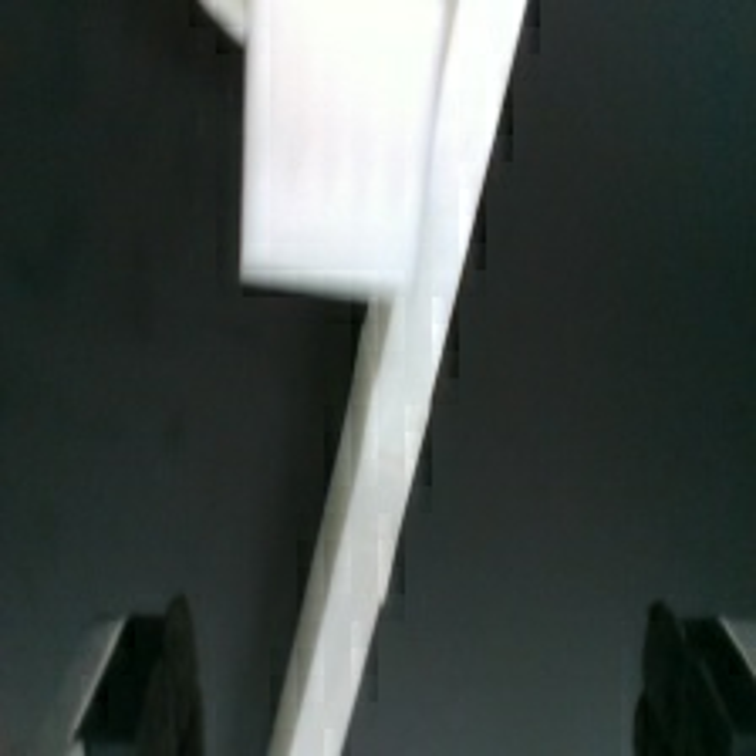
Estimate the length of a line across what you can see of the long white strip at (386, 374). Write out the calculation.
Real size ≈ 2.9 cm
Edges: (358, 368), (434, 386)
Apparent size = sqrt((434 - 358)^2 + (386 - 368)^2) = 78 px
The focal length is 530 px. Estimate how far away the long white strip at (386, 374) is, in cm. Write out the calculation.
Distance from the camera = focal length * real size / apparent size = 530 * 2.9 / 78 = 19.7 cm
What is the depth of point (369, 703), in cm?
25.7
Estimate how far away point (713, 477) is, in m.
0.26
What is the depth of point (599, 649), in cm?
27.8
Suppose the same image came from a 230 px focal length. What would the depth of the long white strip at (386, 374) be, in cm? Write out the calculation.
Distance from the camera = focal length * real size / apparent size = 230 * 2.9 / 78 = 8.6 cm
